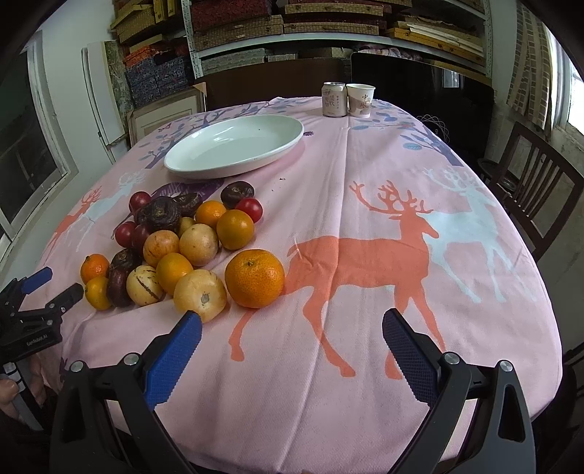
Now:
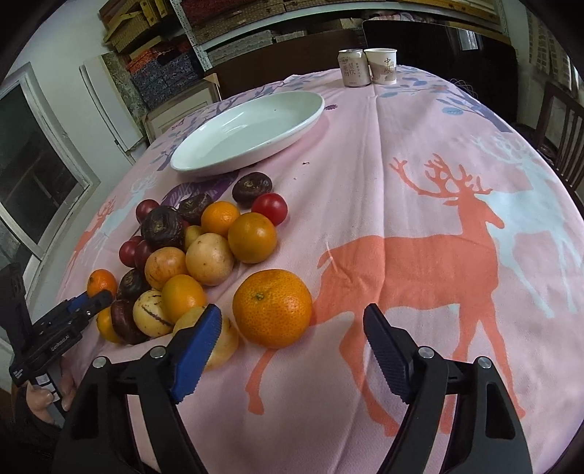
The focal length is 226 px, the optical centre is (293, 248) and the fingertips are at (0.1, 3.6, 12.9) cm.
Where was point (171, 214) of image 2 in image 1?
[172, 203]
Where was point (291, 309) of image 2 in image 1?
[271, 274]
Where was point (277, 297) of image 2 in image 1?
[263, 264]
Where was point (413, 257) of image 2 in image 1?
[360, 253]
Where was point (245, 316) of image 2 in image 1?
[237, 277]
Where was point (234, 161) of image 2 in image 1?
[223, 170]
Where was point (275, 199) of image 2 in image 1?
[254, 203]
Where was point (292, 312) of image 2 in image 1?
[271, 277]
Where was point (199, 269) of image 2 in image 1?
[189, 251]
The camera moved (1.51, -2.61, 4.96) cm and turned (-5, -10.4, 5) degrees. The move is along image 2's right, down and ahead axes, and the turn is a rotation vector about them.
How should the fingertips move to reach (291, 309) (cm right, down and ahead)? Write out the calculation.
Match in image 1: (271, 274)
Lens distortion: small
Corrected for the turn = (271, 274) rotated by (5, 10.4, -5) degrees = (314, 254)
Parallax in y = 254 - 309 = -55 px
Pixels from centre = 254 - 248 = 6 px
Depth = (focal length * move down - pixels from centre * move ahead) / parallax = (226 * (-2.61) - 6 * 4.96) / (-55) = (-589.86 - 29.76) / (-55) = -619.62 / (-55) = 11.3 cm
Right of the camera = (x - centre x) * depth / focal length = (291 - 293) * 11.3 / 226 = -0.1 cm
Down from the camera = (y - centre y) * depth / focal length = (309 - 248) * 11.3 / 226 = 3.1 cm
Offset = (right, down, depth) - fingertips = (-0.1, 3.1, 11.3) - (0.1, 3.6, 12.9) = (-0.2, -0.5, -1.6) cm
Would closing now pinch that exact spot? yes
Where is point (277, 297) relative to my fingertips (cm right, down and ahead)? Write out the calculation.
Match in image 1: (263, 264)
Lens distortion: small
Corrected for the turn = (263, 264) rotated by (5, 10.4, -5) degrees = (305, 245)
Parallax in y = 245 - 297 = -52 px
Pixels from centre = 245 - 248 = -3 px
Depth = (focal length * move down - pixels from centre * move ahead) / parallax = (226 * (-2.61) - (-3) * 4.96) / (-52) = (-589.86 - (-14.88)) / (-52) = -574.98 / (-52) = 11.1 cm
Right of the camera = (x - centre x) * depth / focal length = (277 - 293) * 11.1 / 226 = -0.8 cm
Down from the camera = (y - centre y) * depth / focal length = (297 - 248) * 11.1 / 226 = 2.4 cm
Offset = (right, down, depth) - fingertips = (-0.8, 2.4, 11.1) - (0.1, 3.6, 12.9) = (-0.9, -1.2, -1.8) cm
Would closing now pinch that exact spot? maybe
